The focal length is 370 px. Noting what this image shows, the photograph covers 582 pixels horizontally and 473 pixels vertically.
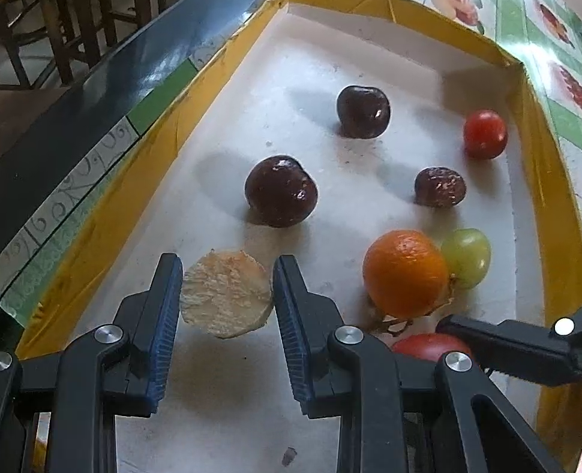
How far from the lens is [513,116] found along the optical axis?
220 mm

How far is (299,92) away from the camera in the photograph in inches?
7.95

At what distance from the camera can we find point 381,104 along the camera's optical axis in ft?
0.590

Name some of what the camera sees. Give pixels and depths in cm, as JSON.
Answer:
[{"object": "pale round slice", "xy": [226, 294], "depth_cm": 11.9}, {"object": "white tray", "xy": [405, 69], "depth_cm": 23.8}]

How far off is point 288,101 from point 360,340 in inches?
5.94

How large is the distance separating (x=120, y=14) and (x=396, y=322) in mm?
1594

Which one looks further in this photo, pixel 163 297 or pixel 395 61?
pixel 395 61

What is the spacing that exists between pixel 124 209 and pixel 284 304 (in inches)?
2.52

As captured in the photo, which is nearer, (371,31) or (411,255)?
(411,255)

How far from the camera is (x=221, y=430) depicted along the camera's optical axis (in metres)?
0.118

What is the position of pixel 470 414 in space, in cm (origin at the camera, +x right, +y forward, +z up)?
(3.8, 6.3, -3.7)

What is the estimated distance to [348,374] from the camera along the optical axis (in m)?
0.080

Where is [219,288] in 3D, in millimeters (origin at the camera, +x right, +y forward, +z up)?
(-23, 119, -17)

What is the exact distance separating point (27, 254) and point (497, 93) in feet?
1.006

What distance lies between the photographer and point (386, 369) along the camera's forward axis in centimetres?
7.6

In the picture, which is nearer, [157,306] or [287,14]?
[157,306]

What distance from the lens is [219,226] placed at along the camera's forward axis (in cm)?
15.4

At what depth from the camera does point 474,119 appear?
197 mm
